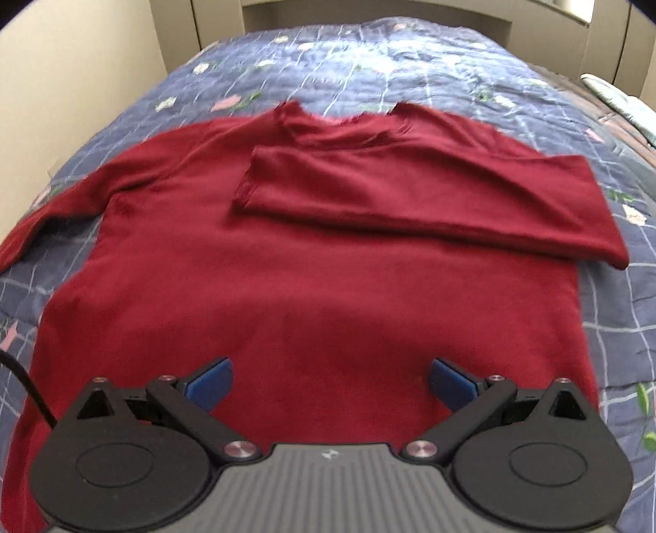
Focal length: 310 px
Along the camera's viewing axis, point [330, 179] is 24.1 centimetres out.
Along the camera's viewing axis, point [525, 267] is 17.8 centimetres out.
Along the camera's viewing axis, point [488, 329] is 15.4 centimetres out.
Along the camera's viewing axis, point [242, 415] is 13.8 centimetres out.
Along the camera's viewing axis, point [470, 93] is 39.1 centimetres out.
Along the camera's viewing axis, point [341, 116] is 35.4 centimetres out.
Measured point to point, point [330, 179] and point [470, 93] are 33.5 centimetres apart.
